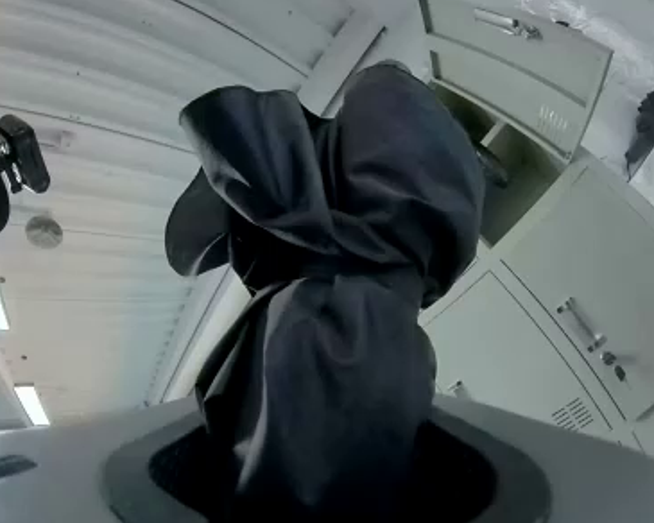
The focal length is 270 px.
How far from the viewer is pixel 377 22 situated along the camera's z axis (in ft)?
4.122

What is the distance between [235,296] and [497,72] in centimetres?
236.6

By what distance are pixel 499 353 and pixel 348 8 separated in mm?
1923

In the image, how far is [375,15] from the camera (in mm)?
1201

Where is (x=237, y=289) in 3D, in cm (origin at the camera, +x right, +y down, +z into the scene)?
(-78.3, 24.6, 229.5)

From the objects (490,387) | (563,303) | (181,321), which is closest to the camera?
(563,303)

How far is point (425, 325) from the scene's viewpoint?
0.625m

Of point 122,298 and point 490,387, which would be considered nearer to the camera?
point 490,387

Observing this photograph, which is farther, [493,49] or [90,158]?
[90,158]

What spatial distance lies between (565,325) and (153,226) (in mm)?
2227

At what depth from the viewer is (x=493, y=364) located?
510mm

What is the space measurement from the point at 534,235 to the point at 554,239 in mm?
40

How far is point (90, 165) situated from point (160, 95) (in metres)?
0.585

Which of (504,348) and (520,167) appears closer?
(504,348)

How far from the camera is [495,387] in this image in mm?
501

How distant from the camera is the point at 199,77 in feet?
4.031

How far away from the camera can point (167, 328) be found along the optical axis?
2721mm

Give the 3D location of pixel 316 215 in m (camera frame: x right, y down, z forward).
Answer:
(-0.003, -0.014, 0.082)

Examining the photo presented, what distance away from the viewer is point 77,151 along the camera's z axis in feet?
3.649

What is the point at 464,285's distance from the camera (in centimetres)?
56.8

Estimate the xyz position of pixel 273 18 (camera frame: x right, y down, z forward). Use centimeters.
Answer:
(-29.3, -134.3, 117.3)

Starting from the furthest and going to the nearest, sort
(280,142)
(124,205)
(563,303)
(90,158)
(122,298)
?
1. (122,298)
2. (124,205)
3. (90,158)
4. (563,303)
5. (280,142)

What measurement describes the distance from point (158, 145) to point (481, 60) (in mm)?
1644
